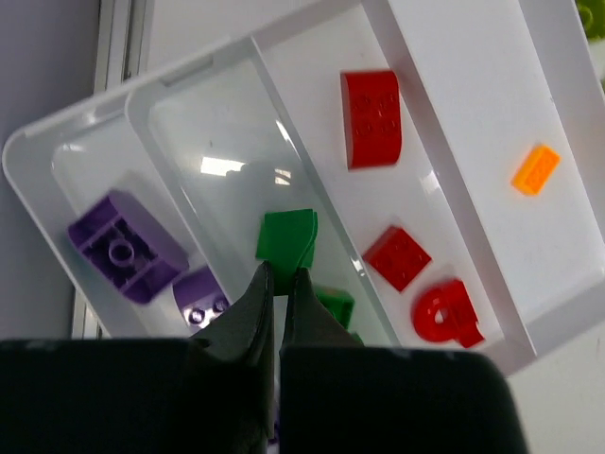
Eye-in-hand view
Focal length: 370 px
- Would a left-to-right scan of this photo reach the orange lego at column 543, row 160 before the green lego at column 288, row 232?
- No.
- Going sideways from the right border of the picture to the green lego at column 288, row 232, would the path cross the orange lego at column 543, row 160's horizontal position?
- Yes.
